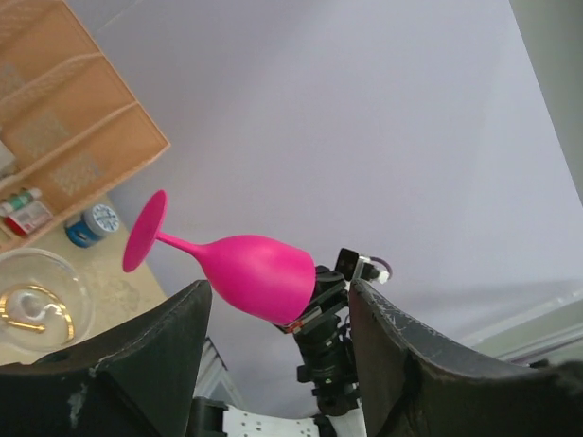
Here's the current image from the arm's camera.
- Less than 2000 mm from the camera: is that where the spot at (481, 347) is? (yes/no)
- Yes
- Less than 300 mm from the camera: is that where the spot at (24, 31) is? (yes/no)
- No
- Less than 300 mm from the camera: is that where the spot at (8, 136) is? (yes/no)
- No
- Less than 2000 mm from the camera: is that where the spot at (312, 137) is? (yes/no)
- Yes
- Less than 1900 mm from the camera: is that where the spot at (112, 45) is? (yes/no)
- Yes
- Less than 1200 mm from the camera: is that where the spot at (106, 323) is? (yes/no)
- Yes
